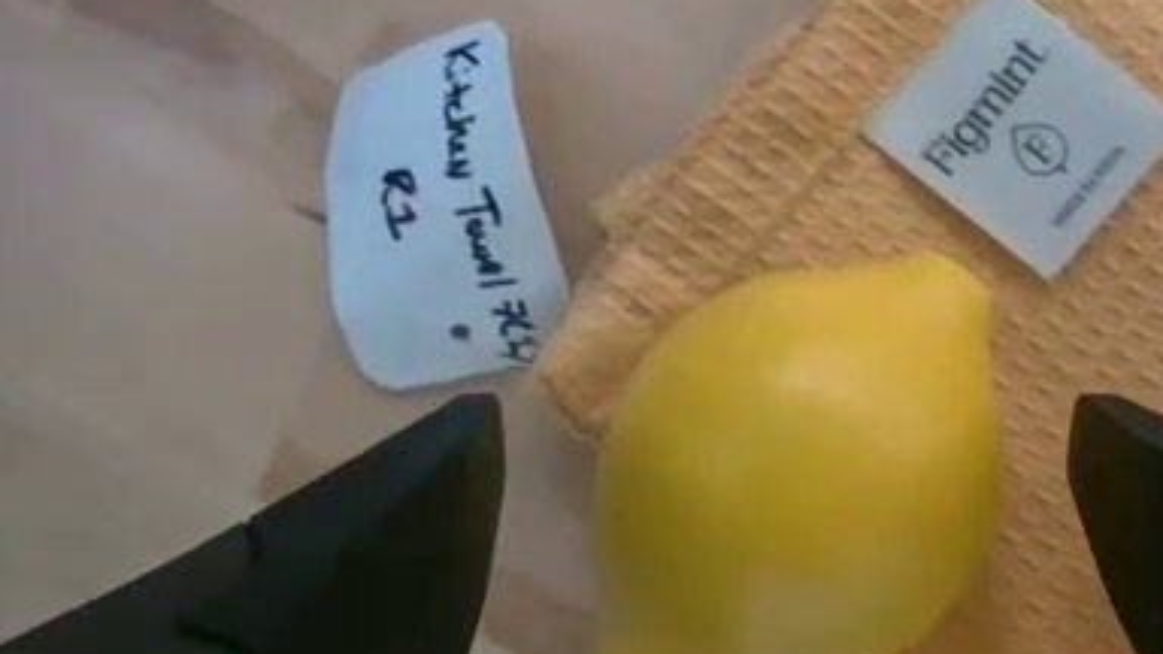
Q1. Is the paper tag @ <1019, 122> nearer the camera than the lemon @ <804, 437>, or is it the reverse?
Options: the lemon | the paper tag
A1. the lemon

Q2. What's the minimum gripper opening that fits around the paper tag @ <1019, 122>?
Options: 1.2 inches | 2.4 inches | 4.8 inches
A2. 1.2 inches

